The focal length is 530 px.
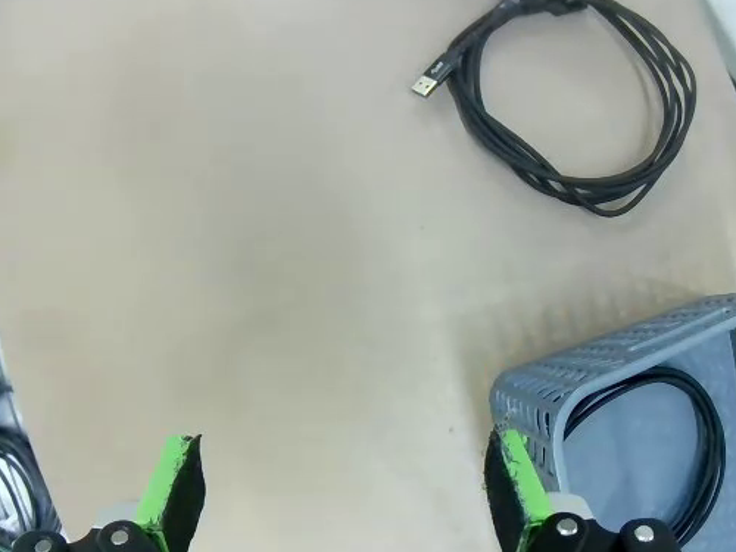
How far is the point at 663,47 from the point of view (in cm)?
34.0

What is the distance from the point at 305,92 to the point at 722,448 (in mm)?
387

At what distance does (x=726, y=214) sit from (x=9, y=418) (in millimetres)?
665

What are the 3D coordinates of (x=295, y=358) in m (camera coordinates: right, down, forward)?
(-0.044, 0.050, 0.318)

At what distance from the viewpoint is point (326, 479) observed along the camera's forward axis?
1.033ft

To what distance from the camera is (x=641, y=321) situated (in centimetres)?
33.3

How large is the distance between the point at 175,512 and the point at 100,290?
24.5 cm

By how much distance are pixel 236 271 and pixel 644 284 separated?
27.2cm

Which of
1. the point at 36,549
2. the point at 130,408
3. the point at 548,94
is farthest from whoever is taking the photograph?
the point at 548,94

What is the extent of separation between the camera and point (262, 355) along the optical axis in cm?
31.6

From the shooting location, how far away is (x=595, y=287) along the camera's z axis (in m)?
0.333

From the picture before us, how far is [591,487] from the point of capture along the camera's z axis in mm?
322

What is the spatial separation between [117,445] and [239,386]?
94 mm

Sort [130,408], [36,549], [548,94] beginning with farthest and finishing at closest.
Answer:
[548,94], [130,408], [36,549]

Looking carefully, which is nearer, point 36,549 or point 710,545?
point 36,549

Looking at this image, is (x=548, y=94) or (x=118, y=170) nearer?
(x=118, y=170)

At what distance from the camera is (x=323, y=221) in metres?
0.323

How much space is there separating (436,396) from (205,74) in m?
0.256

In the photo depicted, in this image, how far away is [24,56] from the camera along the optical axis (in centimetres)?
31.4

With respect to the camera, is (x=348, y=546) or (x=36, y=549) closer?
(x=36, y=549)

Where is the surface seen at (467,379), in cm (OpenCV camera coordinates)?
(6.2, 6.4, 32.4)

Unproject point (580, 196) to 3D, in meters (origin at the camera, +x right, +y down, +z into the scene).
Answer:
(0.138, -0.052, 0.325)

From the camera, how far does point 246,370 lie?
31.5 centimetres
